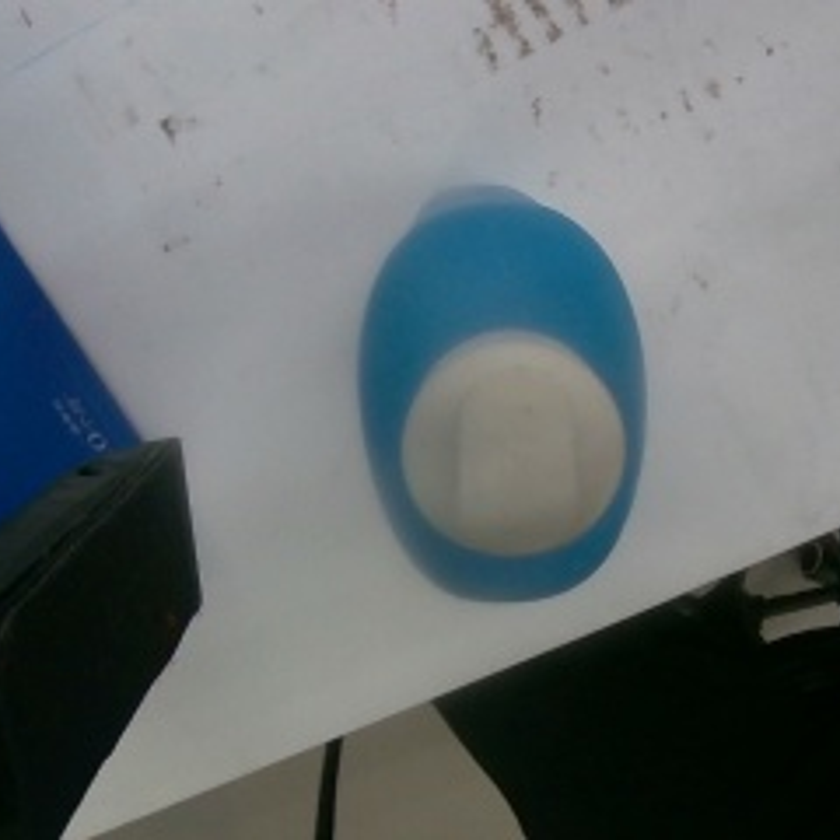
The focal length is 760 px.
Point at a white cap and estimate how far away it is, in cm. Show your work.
Position in the image: (516, 439)
Edge pixels: (404, 444), (624, 444)
Size in the image = 624 - 404 = 220 px
Physical size ~ 3.1 cm
Depth = focal length * physical size / size in the image = 760 * 3.1 / 220 = 10.7 cm
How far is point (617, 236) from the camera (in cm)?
27.0
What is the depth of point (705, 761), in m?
0.45
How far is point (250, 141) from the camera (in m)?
0.26
